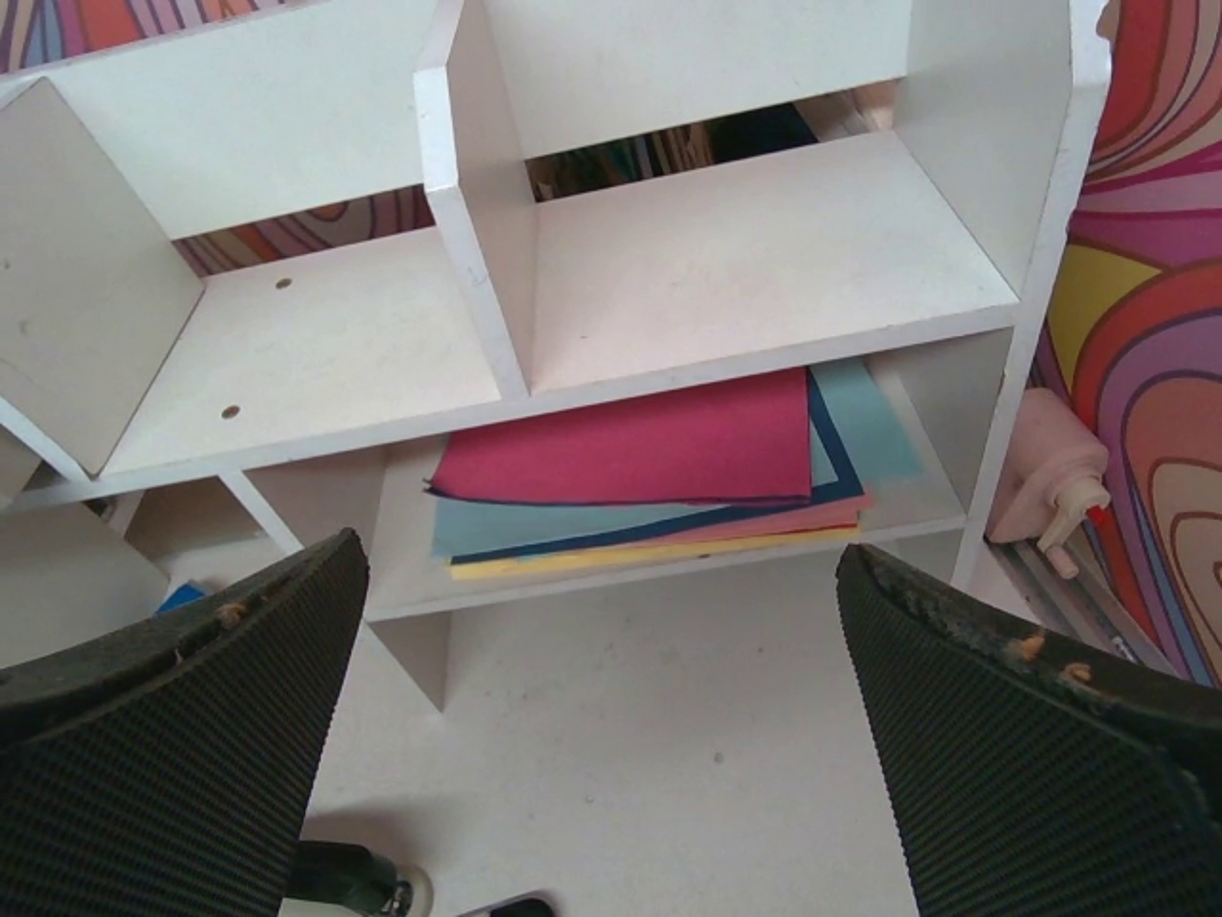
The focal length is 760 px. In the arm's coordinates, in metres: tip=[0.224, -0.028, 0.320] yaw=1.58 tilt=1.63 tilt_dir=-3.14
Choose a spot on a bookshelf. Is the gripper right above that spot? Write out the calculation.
Bookshelf: at (302, 381)
Spot straight below the gripper: (655, 712)
Gap right in the picture ≈ -0.149 m
Gap up in the picture ≈ 0.159 m
Picture right, in the arm's axes = (cos(yaw), sin(yaw)) = (cos(1.58), sin(1.58)) = (-0.009, 1.000)
Picture up, in the arm's axes = (-sin(yaw), cos(yaw)) = (-1.000, -0.009)
Move = gap right × picture right + gap up × picture up = -0.149 × (-0.009, 1.000) + 0.159 × (-1.000, -0.009) = (-0.158, -0.150) m
Target = tip + move = (0.224, -0.028) + (-0.158, -0.150) = (0.066, -0.178) m
Distance to move = √((-0.158)² + (-0.150)²) = 0.218 m
Lined up (within 0.02 m)? 0.218 ≥ 0.02, so no
